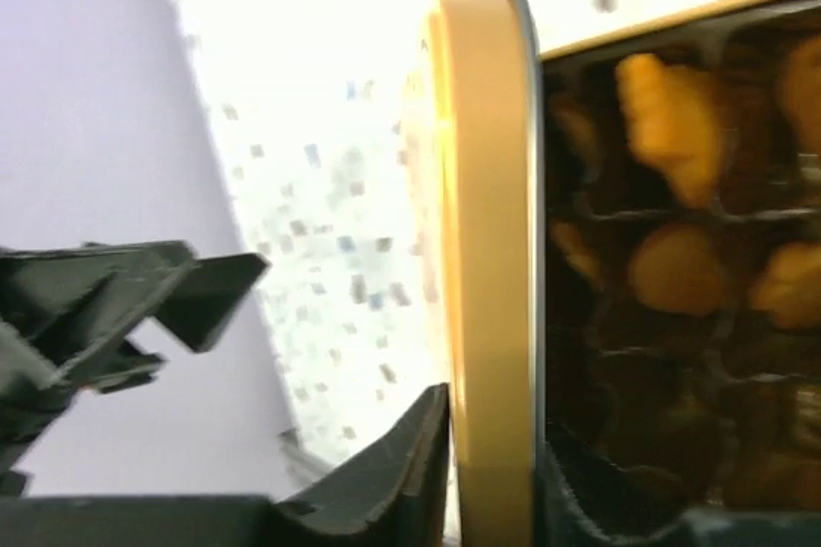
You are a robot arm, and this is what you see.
depth at the lid at pixel x=470, y=98 (mm):
88
